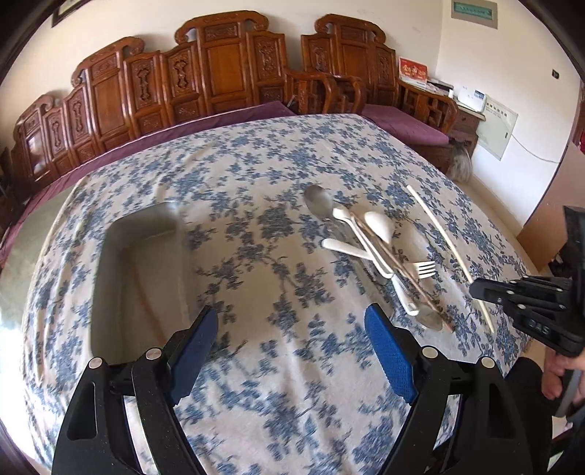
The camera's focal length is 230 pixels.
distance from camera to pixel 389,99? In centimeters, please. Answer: About 121.5 centimeters.
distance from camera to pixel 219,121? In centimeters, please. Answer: About 91.8 centimeters.
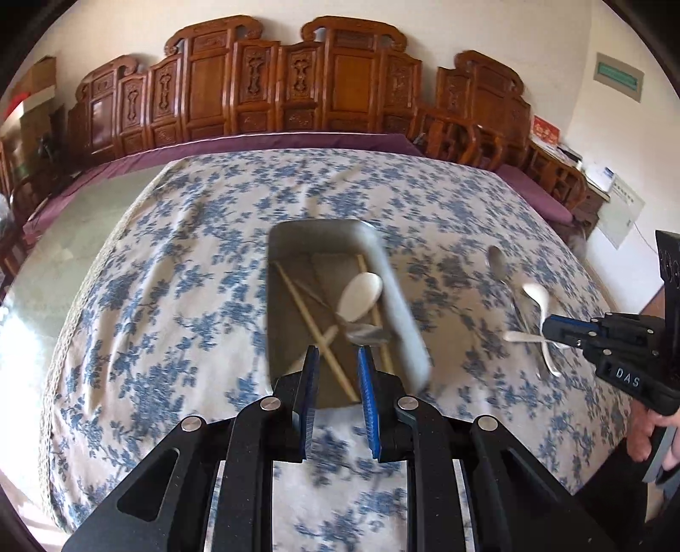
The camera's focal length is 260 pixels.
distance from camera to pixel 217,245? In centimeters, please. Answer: About 33.2 centimeters.
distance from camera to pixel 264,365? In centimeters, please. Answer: About 22.9 centimeters.
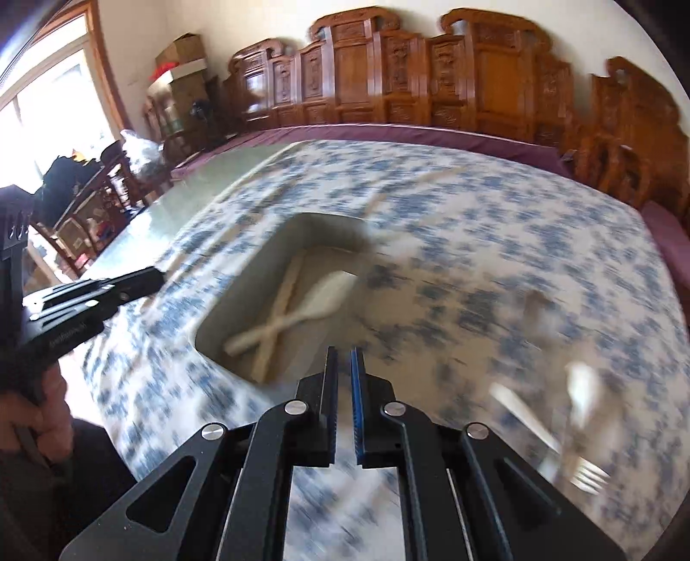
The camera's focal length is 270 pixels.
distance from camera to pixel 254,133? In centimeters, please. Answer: About 139.6 centimeters.
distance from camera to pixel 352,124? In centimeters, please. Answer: About 113.3 centimeters.
